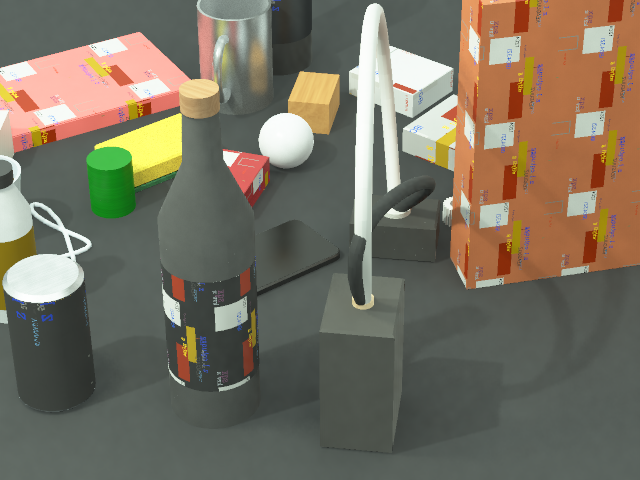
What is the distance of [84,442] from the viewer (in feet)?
4.42

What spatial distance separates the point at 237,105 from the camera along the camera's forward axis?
1780 millimetres

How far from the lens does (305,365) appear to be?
142.8 centimetres

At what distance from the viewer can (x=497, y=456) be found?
1.33m

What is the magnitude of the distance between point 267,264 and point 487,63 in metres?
0.30

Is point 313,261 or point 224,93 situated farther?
point 224,93

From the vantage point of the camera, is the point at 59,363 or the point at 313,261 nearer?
the point at 59,363

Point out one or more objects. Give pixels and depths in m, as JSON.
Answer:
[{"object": "block", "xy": [316, 100], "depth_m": 1.738}, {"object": "book", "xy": [87, 89], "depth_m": 1.796}]

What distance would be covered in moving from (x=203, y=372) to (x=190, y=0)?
0.80 m

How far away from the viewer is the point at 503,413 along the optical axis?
137.3cm

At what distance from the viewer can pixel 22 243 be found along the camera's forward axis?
4.726 feet

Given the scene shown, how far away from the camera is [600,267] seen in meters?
1.54

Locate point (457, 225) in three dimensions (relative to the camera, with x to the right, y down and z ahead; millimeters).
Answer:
(128, -13, 1519)

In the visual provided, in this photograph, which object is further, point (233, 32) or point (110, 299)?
point (233, 32)

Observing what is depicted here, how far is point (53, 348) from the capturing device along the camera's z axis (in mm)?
1336

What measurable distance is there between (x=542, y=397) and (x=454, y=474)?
0.12 meters

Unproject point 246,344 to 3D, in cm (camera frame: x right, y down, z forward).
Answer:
(-6.0, 8.5, 132.7)

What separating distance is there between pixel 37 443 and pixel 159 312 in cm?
19.8
